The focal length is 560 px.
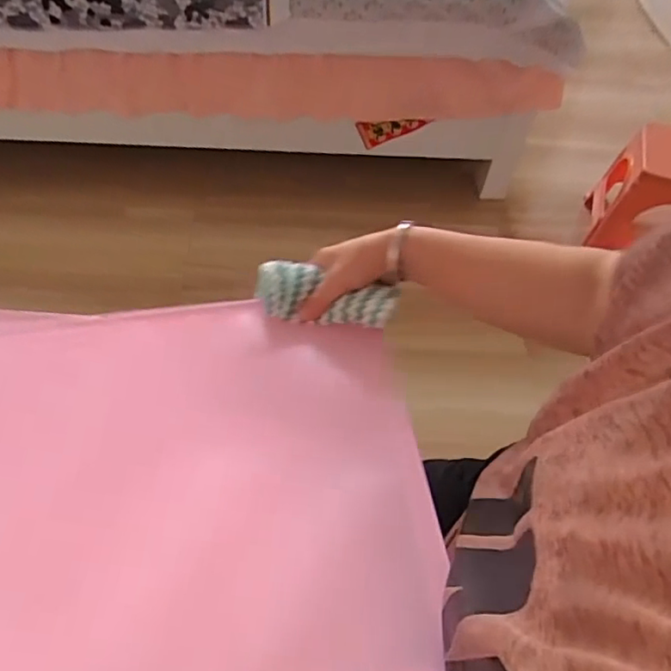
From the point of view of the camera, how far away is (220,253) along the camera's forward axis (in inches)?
57.44

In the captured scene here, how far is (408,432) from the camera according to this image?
469 millimetres

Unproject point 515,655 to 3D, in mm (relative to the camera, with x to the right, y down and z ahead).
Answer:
(74, 134, 236)

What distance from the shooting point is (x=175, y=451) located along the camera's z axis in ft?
1.57

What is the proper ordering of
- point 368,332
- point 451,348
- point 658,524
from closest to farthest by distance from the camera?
1. point 658,524
2. point 368,332
3. point 451,348

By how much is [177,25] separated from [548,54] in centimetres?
88.1

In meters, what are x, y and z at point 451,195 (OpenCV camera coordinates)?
(0.348, -0.427, 1.746)

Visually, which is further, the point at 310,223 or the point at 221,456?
the point at 310,223

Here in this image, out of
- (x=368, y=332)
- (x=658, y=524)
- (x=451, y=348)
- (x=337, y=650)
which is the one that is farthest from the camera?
(x=451, y=348)

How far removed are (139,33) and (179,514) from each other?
1234 millimetres

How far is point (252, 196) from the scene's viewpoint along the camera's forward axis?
5.268ft

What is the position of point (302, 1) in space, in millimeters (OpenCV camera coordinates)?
(-78, -738, 1253)

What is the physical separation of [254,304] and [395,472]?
20.9 centimetres

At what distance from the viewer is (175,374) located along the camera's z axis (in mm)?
510

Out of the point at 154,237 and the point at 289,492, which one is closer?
the point at 289,492

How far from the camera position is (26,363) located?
19.63 inches

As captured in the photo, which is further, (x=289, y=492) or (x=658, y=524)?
(x=289, y=492)

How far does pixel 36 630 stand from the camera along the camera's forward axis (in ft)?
1.21

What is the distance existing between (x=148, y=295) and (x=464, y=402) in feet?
2.78

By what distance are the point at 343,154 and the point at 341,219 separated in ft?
0.61

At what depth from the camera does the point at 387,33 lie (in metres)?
1.32

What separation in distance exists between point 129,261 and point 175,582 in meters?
1.21

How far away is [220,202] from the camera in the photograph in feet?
5.19
